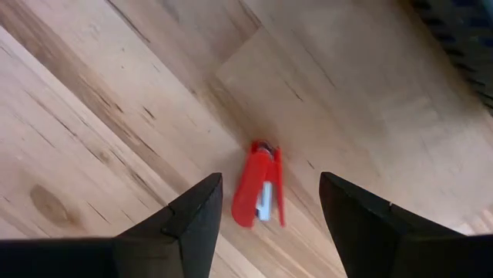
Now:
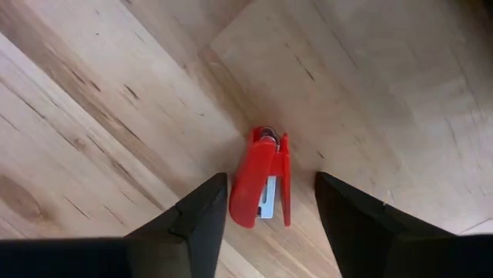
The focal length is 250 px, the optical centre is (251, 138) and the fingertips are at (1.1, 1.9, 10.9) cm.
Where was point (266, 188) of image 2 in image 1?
[263, 192]
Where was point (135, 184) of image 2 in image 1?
[151, 192]
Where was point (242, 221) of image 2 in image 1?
[243, 222]
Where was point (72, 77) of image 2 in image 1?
[100, 102]
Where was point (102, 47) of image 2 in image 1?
[126, 77]
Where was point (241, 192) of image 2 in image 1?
[241, 197]
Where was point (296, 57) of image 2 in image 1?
[285, 82]
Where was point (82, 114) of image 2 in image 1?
[107, 132]
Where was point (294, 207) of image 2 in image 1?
[288, 209]
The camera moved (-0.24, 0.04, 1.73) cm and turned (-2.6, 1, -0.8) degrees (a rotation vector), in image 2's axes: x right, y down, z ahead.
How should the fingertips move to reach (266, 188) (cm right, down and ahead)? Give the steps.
Same point in image 1: (263, 192)
Lens distortion: small
Corrected for the turn = (263, 192) rotated by (2.6, -1, 0.8) degrees = (258, 180)
Parallax in x = 258 - 266 = -8 px, too small to triangulate
Estimated depth: about 9.7 cm
Right of the camera = (x - centre x) * depth / focal length = (266 - 251) * 9.7 / 250 = 0.6 cm
Down from the camera = (y - centre y) * depth / focal length = (188 - 138) * 9.7 / 250 = 1.9 cm
From the fingertips = (right, down, depth) - fingertips = (0.6, 1.9, 9.7) - (1.1, 1.9, 10.9) = (-0.5, 0.0, -1.2) cm
Would the fingertips close on that exact spot? yes
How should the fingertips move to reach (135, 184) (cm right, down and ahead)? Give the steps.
Same point in image 1: (151, 192)
Lens distortion: small
Corrected for the turn = (151, 192) rotated by (2.6, -1, 0.8) degrees = (146, 179)
Parallax in x = 146 - 135 = 11 px
Pixels from centre = 146 - 251 = -105 px
Depth = (focal length * move right - pixels from centre * move ahead) / parallax = (250 * (-0.24) - (-105) * 1.73) / 11 = (-60 - (-181.65)) / 11 = 121.65 / 11 = 11.1 cm
Right of the camera = (x - centre x) * depth / focal length = (135 - 251) * 11.1 / 250 = -5.2 cm
Down from the camera = (y - centre y) * depth / focal length = (184 - 138) * 11.1 / 250 = 2.0 cm
From the fingertips = (right, down, depth) - fingertips = (-5.2, 2.0, 11.1) - (1.1, 1.9, 10.9) = (-6.3, 0.1, 0.2) cm
Would the fingertips close on that exact spot? no
